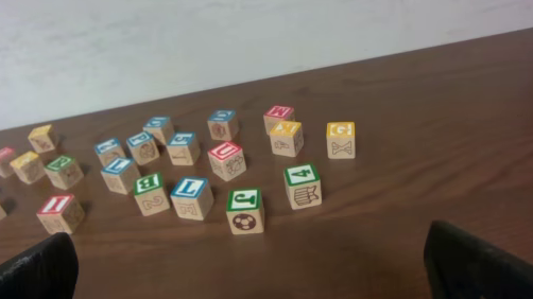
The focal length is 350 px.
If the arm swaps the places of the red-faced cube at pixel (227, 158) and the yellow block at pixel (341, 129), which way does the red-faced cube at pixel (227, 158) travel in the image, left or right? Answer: Right
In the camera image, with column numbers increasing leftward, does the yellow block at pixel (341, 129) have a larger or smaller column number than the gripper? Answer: Smaller
